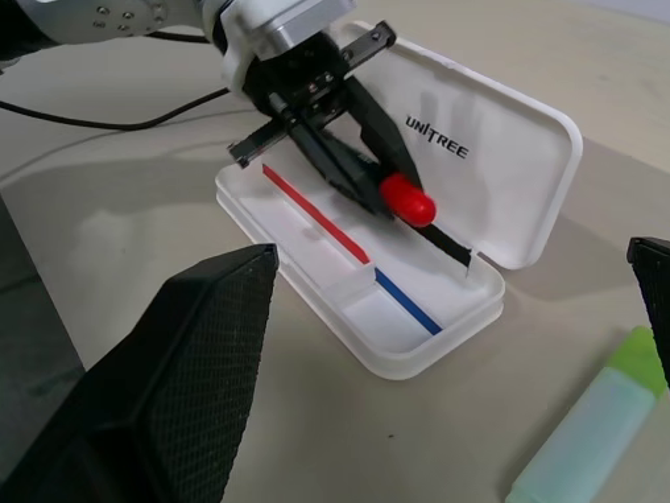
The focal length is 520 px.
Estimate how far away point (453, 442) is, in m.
0.22
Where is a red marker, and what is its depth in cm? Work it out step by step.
Pixel: (408, 200)
Opposite edges: (384, 181), (432, 222)
Size in pixels = sqrt((432 - 384)^2 + (222 - 181)^2) = 63 px
Real size: about 3.4 cm
Distance = focal length * real size / size in pixels = 520 * 3.4 / 63 = 28.1 cm
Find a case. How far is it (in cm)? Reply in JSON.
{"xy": [398, 301], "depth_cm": 27.6}
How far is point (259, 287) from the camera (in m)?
0.09
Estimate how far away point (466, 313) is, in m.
0.27
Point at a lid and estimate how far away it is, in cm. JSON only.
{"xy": [495, 153], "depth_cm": 27.7}
